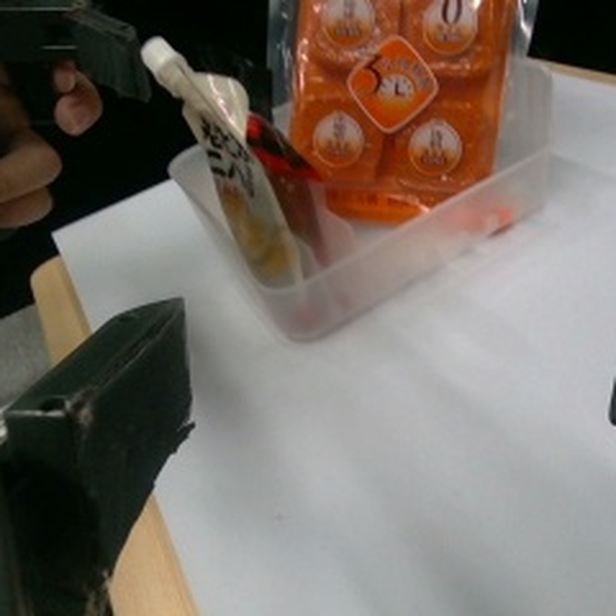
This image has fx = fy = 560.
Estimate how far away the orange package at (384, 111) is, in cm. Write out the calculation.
Real span: about 14.6 cm
Opposite edges: (293, 111), (501, 111)
Span in the image = 501 - 293 = 208 px
Depth = focal length * real span / span in the image = 560 * 14.6 / 208 = 39.3 cm
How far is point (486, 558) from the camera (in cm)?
23.0
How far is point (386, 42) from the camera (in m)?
0.375
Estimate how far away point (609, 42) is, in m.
1.473
